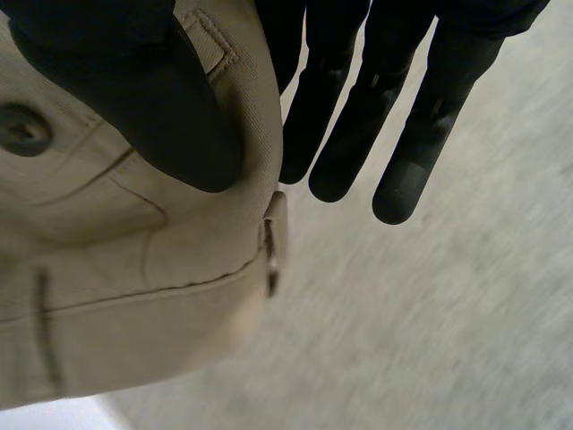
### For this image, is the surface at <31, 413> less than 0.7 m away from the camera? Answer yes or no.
yes

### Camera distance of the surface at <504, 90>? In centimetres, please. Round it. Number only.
44

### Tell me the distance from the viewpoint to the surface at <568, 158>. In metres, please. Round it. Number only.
0.44

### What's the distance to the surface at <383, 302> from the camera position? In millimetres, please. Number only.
458

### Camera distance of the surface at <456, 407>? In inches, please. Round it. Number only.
18

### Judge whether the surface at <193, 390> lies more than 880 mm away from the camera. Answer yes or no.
no

